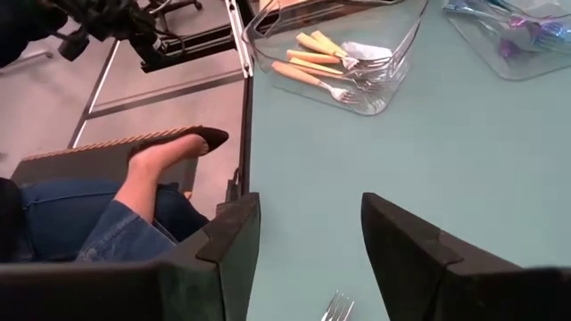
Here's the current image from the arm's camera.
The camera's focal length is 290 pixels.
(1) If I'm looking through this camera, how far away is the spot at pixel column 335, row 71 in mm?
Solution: 506 mm
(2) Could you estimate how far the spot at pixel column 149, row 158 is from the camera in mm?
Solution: 591 mm
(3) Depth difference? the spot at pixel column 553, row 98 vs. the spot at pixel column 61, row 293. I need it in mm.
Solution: 345 mm
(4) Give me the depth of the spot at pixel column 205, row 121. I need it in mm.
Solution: 1834 mm
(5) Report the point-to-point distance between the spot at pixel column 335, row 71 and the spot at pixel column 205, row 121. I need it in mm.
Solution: 1452 mm
